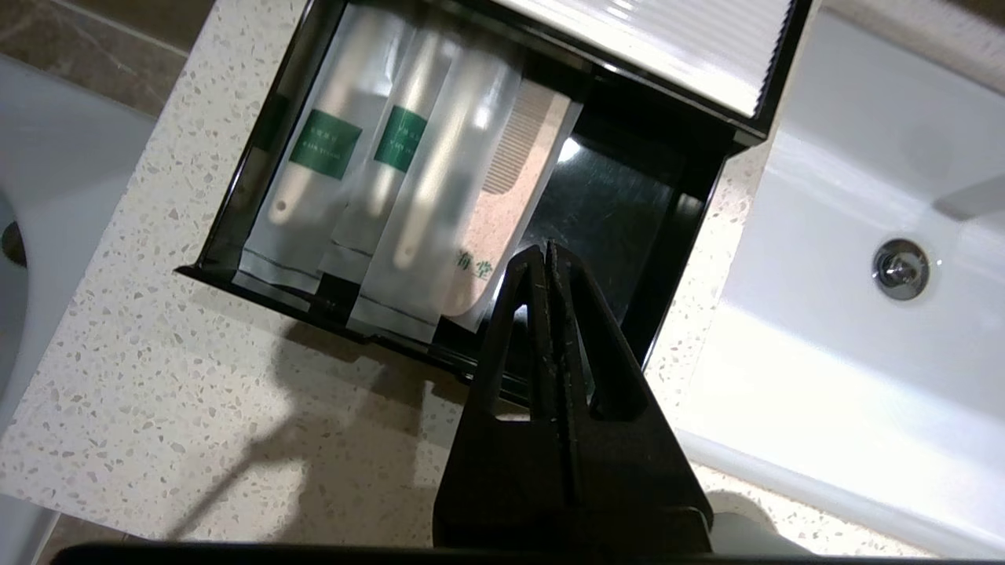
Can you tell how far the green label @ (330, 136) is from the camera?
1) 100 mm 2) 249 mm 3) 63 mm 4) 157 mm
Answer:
2)
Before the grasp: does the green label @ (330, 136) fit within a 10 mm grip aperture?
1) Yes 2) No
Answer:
2)
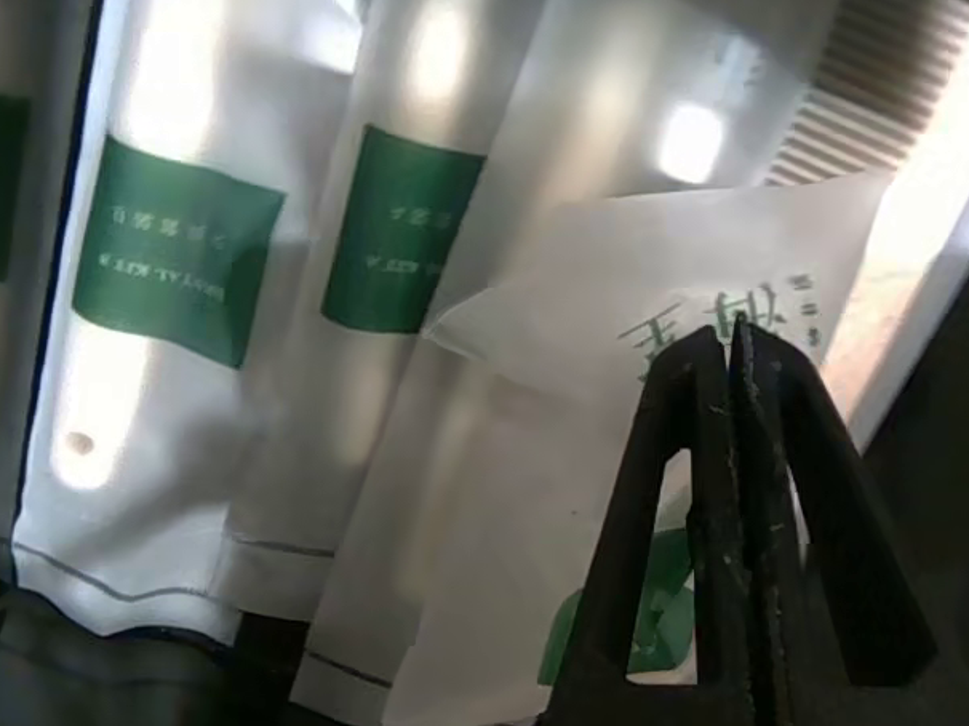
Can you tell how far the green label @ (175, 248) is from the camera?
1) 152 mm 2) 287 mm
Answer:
1)
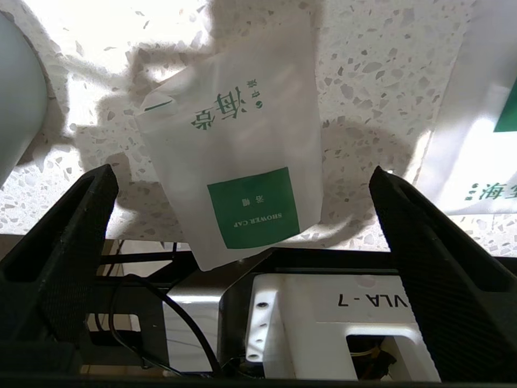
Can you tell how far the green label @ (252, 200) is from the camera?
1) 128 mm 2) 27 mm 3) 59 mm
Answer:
1)
